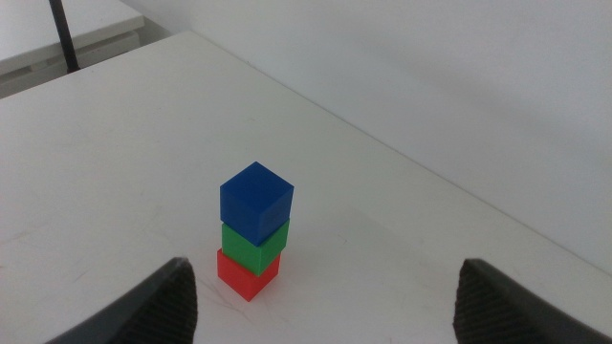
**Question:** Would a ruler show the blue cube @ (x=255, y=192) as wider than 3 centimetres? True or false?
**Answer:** true

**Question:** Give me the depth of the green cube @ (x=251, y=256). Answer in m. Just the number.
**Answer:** 0.436

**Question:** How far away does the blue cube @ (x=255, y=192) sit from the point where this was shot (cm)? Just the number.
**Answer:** 40.7

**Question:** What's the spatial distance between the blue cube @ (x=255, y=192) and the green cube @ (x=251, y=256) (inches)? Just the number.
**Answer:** 2.9

